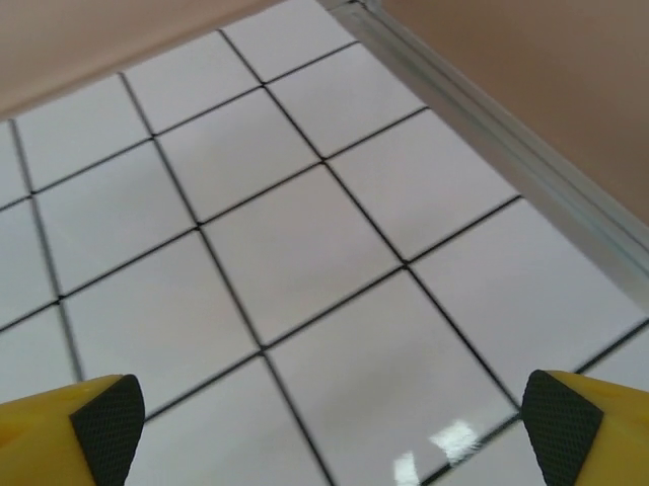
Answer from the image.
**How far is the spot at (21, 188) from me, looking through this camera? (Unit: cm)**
about 30.7 cm

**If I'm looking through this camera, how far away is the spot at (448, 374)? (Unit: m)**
about 0.217 m

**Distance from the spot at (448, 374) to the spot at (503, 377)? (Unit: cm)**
about 2.9 cm

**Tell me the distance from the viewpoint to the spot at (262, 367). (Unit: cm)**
about 22.7 cm

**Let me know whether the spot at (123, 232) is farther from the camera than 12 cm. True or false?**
true

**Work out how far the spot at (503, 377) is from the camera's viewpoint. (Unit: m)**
about 0.213 m

